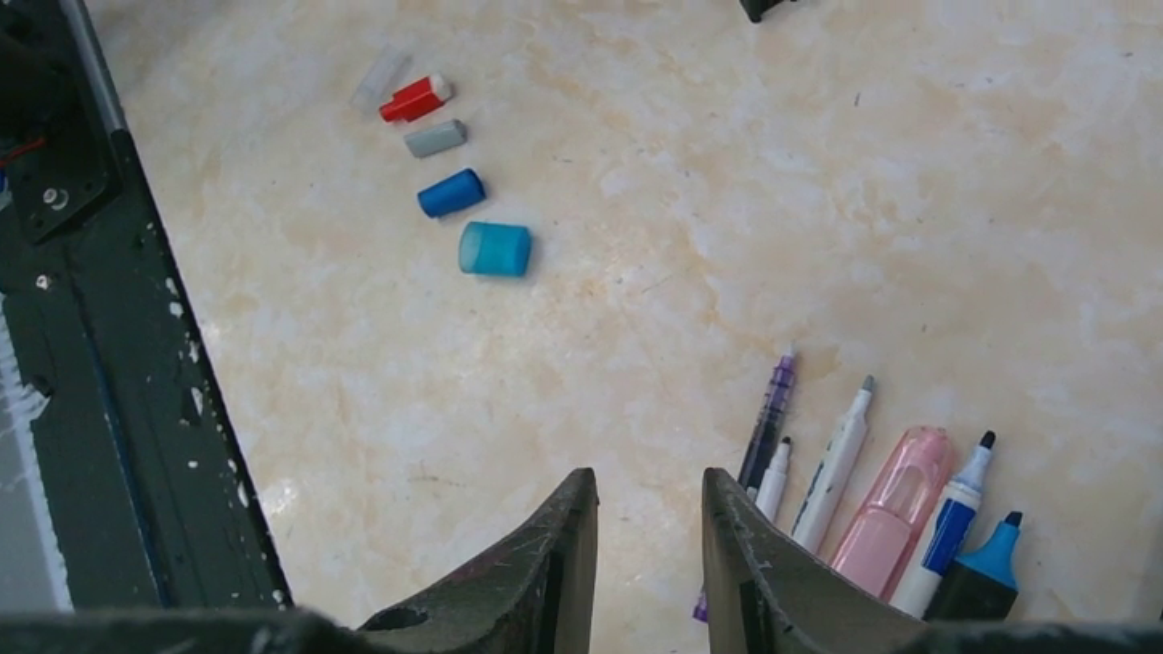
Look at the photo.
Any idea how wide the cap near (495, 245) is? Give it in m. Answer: Maybe 0.034 m.
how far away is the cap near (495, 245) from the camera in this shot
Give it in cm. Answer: Looks like 33.6 cm.
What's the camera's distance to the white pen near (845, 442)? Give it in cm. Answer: 28.0 cm or so.
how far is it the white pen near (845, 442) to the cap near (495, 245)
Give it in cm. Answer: About 18.9 cm, straight-line.
